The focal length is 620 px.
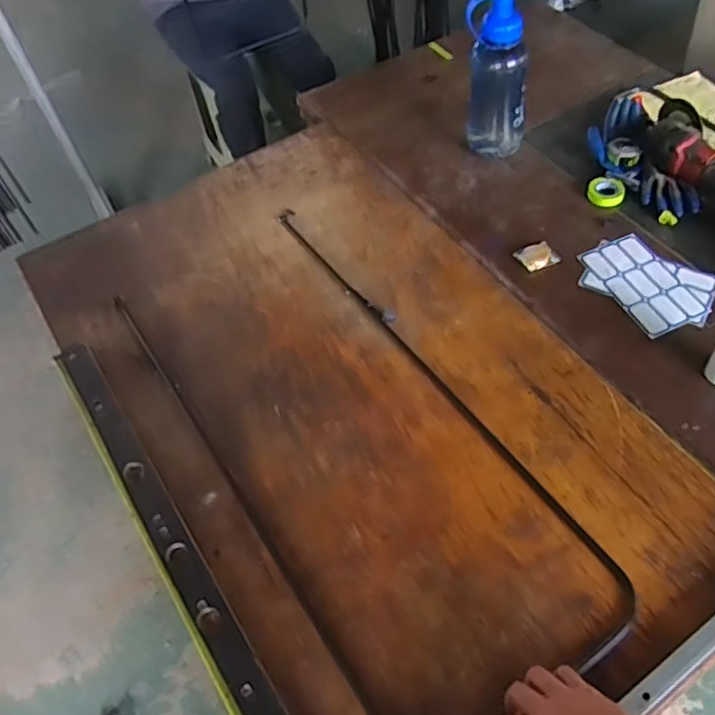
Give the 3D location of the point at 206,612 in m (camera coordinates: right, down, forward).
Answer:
(-0.179, 0.313, 0.760)

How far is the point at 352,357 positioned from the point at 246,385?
16.3 cm

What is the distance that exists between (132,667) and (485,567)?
1.152 m

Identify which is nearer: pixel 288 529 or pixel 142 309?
pixel 288 529

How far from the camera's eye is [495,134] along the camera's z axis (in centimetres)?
120.0

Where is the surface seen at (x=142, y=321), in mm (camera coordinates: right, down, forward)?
(-345, -51, 1099)

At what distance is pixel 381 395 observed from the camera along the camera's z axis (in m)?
0.923

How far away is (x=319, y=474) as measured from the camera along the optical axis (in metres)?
0.861

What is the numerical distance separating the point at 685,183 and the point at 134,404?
3.225 ft

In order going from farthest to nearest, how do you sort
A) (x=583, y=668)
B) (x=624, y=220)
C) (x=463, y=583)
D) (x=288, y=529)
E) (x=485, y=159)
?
(x=485, y=159) > (x=624, y=220) > (x=288, y=529) > (x=463, y=583) > (x=583, y=668)

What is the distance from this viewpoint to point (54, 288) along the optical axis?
46.51 inches

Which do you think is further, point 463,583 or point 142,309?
point 142,309

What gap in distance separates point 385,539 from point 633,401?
1.317ft

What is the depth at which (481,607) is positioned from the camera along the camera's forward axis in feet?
2.317

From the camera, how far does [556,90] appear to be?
1.414 metres

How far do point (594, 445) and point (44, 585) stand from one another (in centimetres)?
150.8

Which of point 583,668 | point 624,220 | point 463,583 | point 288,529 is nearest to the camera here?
point 583,668

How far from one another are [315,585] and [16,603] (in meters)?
1.239

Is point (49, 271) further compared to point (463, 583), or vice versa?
point (49, 271)

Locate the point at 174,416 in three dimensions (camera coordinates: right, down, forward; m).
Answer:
(-0.260, 0.093, 0.956)

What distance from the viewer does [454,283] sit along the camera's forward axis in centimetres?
103.4

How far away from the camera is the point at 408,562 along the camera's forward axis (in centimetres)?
76.0

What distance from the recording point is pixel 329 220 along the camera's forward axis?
1.174 m
